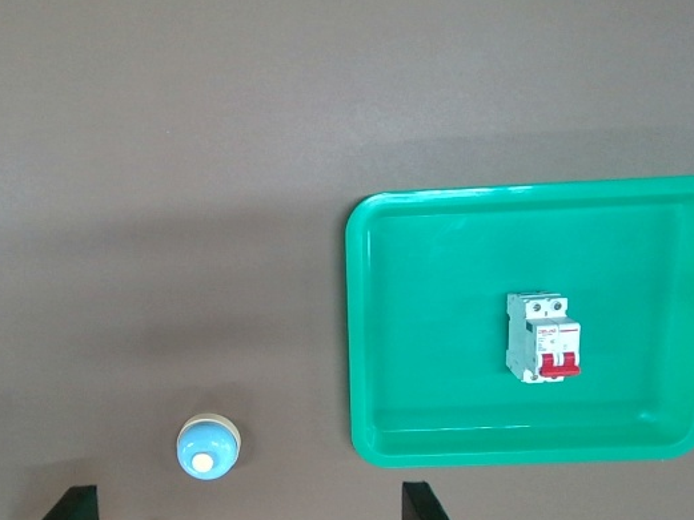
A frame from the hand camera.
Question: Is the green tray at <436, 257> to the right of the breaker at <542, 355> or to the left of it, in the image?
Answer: left

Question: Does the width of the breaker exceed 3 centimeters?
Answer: yes

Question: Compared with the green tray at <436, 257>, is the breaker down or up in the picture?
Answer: down

